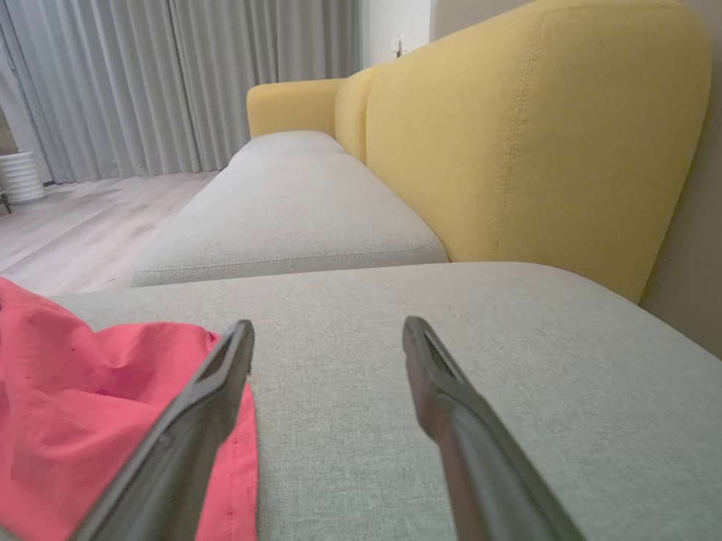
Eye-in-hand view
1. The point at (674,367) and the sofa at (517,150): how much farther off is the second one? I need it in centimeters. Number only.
25
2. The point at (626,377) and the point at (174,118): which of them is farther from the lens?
point at (174,118)
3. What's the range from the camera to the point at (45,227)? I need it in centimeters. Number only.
200
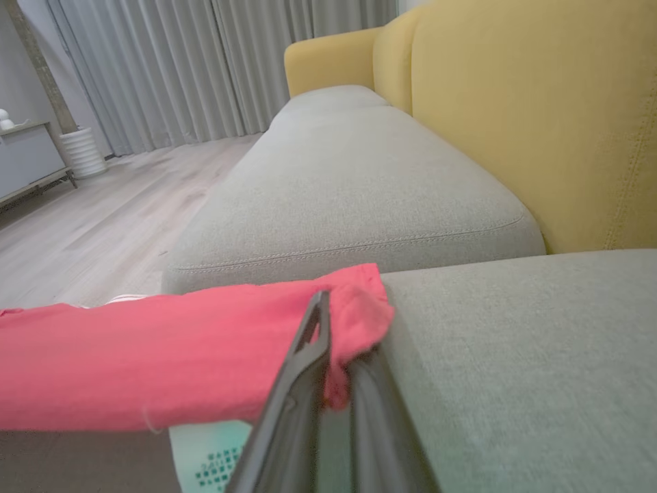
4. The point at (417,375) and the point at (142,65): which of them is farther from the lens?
point at (142,65)
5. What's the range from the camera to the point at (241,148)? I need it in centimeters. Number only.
296
